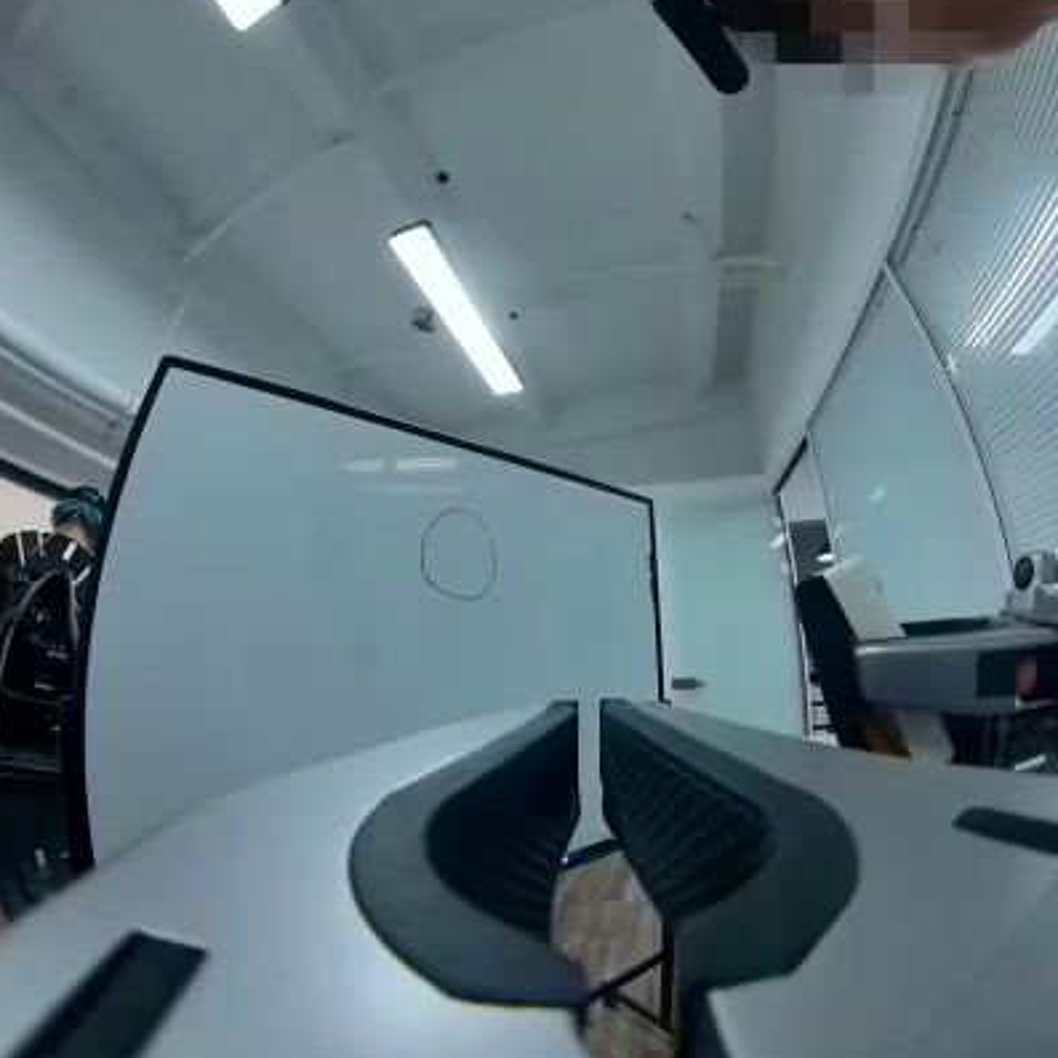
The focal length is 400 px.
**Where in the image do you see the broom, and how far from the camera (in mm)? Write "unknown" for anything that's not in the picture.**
unknown

